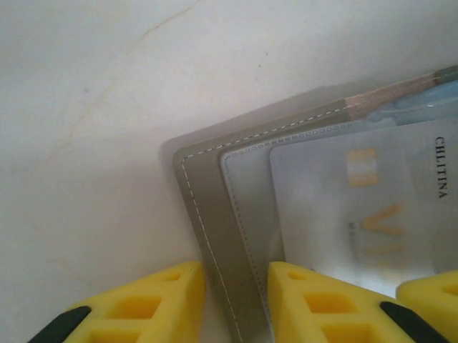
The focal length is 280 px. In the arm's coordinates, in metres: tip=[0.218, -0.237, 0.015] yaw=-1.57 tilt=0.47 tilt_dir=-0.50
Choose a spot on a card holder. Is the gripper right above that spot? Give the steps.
Card holder: pixel (215, 214)
Spot straight below the gripper: (233, 274)
Offset right in the picture ≈ -0.006 m
Offset up in the picture ≈ 0.020 m
Picture right, in the arm's axes = (cos(yaw), sin(yaw)) = (cos(-1.57), sin(-1.57)) = (0.001, -1.000)
Picture up, in the arm's axes = (-sin(yaw), cos(yaw)) = (1.000, 0.001)
Move = offset right × picture right + offset up × picture up = -0.006 × (0.001, -1.000) + 0.020 × (1.000, 0.001) = (0.020, 0.006) m
Goal = tip + move = (0.218, -0.237) + (0.020, 0.006) = (0.238, -0.231) m
Distance to move = √(0.020² + 0.006²) = 0.021 m
Lined up (within 0.02 m)? 0.021 ≥ 0.02, so no
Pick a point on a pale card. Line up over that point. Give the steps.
Pale card: pixel (343, 207)
Spot straight below the gripper: (233, 274)
Offset right in the picture ≈ 0.039 m
Offset up in the picture ≈ 0.021 m
Picture right, in the arm's axes = (cos(yaw), sin(yaw)) = (cos(-1.57), sin(-1.57)) = (0.001, -1.000)
Picture up, in the arm's axes = (-sin(yaw), cos(yaw)) = (1.000, 0.001)
Move = offset right × picture right + offset up × picture up = 0.039 × (0.001, -1.000) + 0.021 × (1.000, 0.001) = (0.021, -0.039) m
Goal = tip + move = (0.218, -0.237) + (0.021, -0.039) = (0.239, -0.276) m
Distance to move = √(0.021² + (-0.039)²) = 0.044 m
Lined up before moving (within 0.02 m)? 0.044 ≥ 0.02, so no
